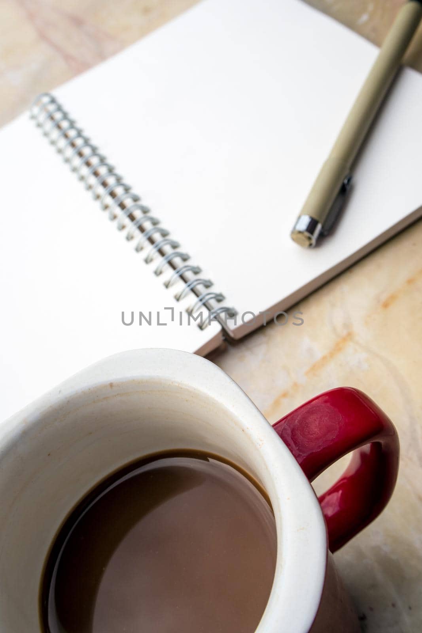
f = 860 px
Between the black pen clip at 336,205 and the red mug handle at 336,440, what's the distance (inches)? The straight-line distance between the black pen clip at 336,205 and the red mug handle at 336,440 is 5.8 in.
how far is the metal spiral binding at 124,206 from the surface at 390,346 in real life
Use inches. Measured point to point, the surface at 390,346 and the metal spiral binding at 124,206 are 5.5 in apart.
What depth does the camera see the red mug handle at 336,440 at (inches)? The red mug handle at 336,440 has a depth from the camera of 10.0 in.
